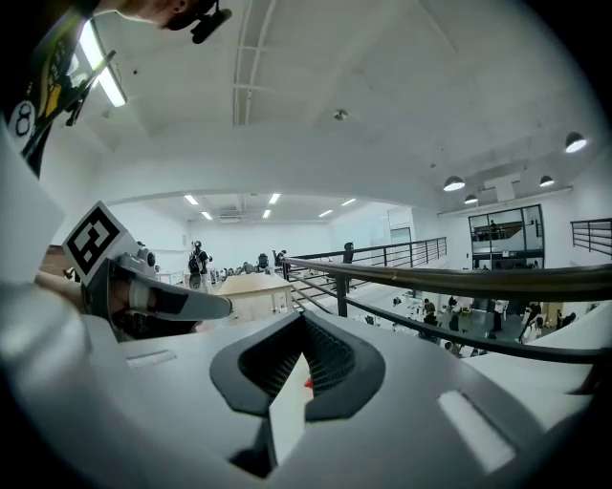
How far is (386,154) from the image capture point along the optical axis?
330.6 centimetres

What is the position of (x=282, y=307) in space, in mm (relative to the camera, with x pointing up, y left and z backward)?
(-1194, 419, -2507)

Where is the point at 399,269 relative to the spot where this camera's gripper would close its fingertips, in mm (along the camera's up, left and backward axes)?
(-62, -401, -430)

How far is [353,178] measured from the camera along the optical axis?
2.951 meters

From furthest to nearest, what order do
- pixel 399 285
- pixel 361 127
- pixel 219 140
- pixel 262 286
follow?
1. pixel 361 127
2. pixel 219 140
3. pixel 262 286
4. pixel 399 285

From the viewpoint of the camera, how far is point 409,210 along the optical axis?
4.454m

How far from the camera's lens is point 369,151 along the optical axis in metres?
3.070

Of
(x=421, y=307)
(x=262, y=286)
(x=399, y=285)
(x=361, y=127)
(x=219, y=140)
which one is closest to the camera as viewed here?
(x=399, y=285)

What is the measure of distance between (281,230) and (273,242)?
564mm

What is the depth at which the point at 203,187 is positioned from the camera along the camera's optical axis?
189.4 centimetres

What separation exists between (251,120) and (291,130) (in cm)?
76.1

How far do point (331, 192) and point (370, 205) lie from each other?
12.701 ft

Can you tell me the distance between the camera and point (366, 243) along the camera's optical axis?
6043 mm

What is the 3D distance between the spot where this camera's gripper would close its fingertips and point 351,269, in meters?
0.760

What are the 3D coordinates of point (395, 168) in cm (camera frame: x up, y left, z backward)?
(211.1, -256.9, -345.9)

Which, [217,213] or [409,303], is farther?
[217,213]

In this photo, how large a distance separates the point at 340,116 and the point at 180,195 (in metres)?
2.739

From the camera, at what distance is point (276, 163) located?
2.330m

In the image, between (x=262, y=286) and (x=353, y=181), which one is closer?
(x=262, y=286)

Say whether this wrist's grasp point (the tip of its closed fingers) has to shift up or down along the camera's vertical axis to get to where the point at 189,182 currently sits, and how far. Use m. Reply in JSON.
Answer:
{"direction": "up", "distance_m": 0.987}

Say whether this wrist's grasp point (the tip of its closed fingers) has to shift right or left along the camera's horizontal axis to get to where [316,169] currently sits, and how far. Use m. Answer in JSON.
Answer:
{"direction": "right", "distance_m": 0.215}

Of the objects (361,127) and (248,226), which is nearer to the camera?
(361,127)

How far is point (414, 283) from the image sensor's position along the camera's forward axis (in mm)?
460

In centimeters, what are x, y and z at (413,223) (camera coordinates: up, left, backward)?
(69.5, -387.0, -442.8)

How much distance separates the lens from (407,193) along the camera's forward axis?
3781 millimetres

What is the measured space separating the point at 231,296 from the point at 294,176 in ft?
7.067

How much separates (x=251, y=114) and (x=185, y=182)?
5.363ft
